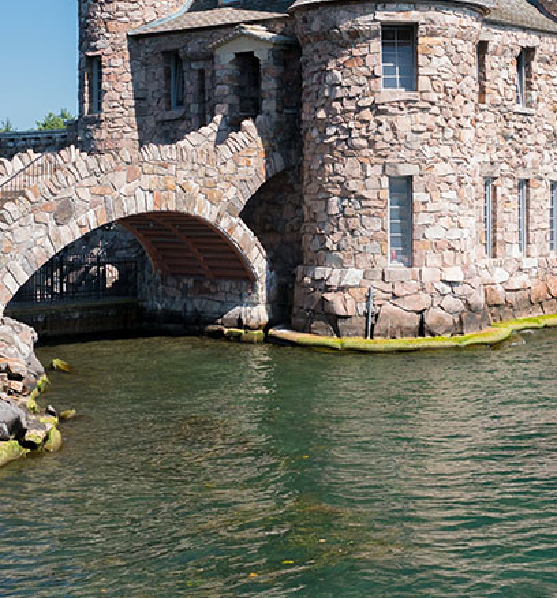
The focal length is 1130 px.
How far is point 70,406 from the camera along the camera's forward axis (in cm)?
2071

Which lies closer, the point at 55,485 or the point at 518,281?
the point at 55,485

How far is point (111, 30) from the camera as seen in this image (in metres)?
33.6

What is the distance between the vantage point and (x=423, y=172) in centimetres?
2598

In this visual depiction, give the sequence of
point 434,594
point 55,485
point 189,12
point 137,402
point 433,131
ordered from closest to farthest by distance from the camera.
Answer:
point 434,594, point 55,485, point 137,402, point 433,131, point 189,12

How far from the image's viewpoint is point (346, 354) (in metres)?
25.7

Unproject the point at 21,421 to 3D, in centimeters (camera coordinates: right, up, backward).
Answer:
(-377, -177, -1724)

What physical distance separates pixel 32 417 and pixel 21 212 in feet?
20.9

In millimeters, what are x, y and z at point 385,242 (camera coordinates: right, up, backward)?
(2519, 1335, -26265)

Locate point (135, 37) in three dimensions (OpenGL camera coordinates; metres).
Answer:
(-4.21, 7.74, -33.19)

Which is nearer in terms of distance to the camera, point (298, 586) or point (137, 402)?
point (298, 586)

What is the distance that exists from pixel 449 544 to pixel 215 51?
1956 cm

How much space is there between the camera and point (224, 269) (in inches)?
1165

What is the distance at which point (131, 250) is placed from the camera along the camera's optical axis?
3376cm

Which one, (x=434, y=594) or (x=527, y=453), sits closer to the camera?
(x=434, y=594)

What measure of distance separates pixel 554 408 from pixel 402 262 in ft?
24.8

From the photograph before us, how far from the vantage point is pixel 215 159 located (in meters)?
27.3

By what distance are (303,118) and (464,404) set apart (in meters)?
10.2

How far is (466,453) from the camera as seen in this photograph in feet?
54.5

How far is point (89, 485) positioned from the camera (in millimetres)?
15351

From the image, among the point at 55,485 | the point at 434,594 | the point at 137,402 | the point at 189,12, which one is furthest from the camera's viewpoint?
the point at 189,12

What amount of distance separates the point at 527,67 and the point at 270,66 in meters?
7.44

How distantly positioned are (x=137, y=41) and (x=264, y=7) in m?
4.41
